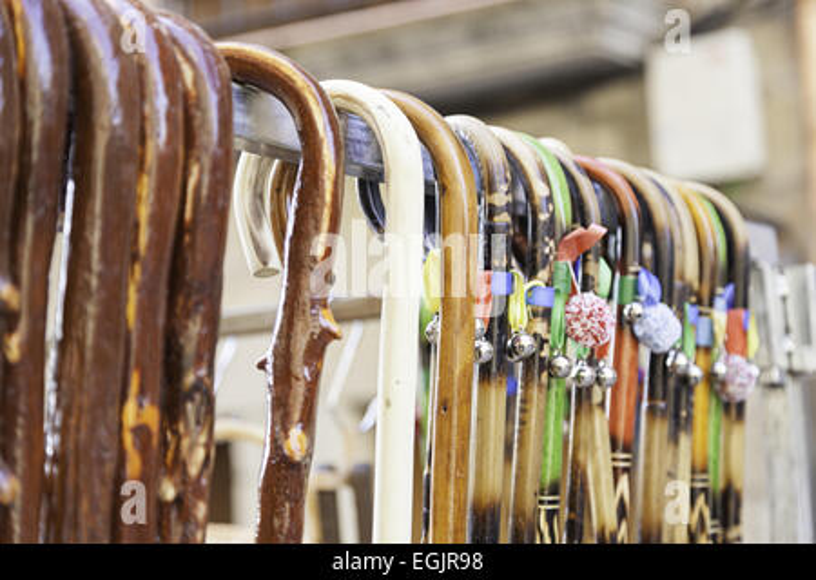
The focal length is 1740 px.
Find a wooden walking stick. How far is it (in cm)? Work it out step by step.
Pixel: (196, 285)
Endpoints: (182, 539), (204, 35)
Size in pixels = sqrt((204 - 182)**2 + (539 - 35)**2) = 504 px
Real size ~ 25.3 cm
Distance = focal length * real size / size in pixels = 1740 * 25.3 / 504 = 87.3 cm
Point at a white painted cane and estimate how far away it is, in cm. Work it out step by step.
Pixel: (396, 305)
Endpoints: (381, 95), (399, 541)
Size in pixels = sqrt((399 - 381)**2 + (541 - 95)**2) = 446 px
Real size ~ 25.3 cm
Distance = focal length * real size / size in pixels = 1740 * 25.3 / 446 = 98.7 cm
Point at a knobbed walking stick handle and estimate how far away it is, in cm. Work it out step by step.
Pixel: (300, 290)
Endpoints: (292, 541), (300, 69)
Size in pixels = sqrt((300 - 292)**2 + (541 - 69)**2) = 472 px
Real size ~ 24.9 cm
Distance = focal length * real size / size in pixels = 1740 * 24.9 / 472 = 91.8 cm
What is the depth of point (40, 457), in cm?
82.2
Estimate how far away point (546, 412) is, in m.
1.134
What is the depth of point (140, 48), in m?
0.878
